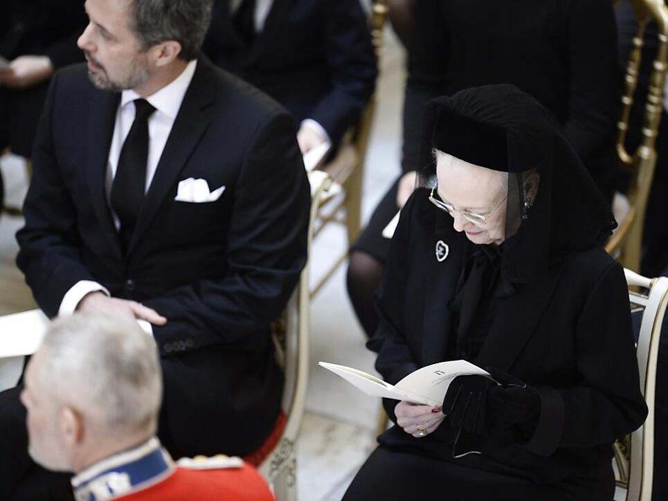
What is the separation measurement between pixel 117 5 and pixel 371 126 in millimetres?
3061

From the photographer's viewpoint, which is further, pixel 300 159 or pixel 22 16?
pixel 22 16

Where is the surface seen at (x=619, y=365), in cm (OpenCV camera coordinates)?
(57, 23, 402)

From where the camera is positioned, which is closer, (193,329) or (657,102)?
(193,329)

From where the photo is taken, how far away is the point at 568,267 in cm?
406

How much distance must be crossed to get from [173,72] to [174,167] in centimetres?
25

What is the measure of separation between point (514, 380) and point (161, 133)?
1.28m

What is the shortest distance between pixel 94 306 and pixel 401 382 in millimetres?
1129

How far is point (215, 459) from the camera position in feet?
11.4

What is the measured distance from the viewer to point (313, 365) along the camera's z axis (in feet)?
24.2

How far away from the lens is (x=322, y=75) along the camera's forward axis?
7336 millimetres

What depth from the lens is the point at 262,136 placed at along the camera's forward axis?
4797mm

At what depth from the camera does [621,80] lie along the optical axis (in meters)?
6.98

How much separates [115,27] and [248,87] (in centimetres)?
45

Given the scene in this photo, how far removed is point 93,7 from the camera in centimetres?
469

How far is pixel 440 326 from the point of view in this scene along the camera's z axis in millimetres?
4383

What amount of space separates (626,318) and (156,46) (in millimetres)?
1388

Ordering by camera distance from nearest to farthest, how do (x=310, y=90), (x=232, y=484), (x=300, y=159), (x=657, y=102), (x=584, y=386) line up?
(x=232, y=484), (x=584, y=386), (x=300, y=159), (x=657, y=102), (x=310, y=90)

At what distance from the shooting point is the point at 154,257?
4957 mm

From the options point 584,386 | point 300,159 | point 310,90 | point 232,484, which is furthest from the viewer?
point 310,90

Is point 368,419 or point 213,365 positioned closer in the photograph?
point 213,365

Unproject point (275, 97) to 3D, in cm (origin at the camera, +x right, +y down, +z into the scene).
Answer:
(-21, -55, 730)

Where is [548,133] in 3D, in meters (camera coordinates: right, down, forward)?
(0.41, -0.22, 3.83)
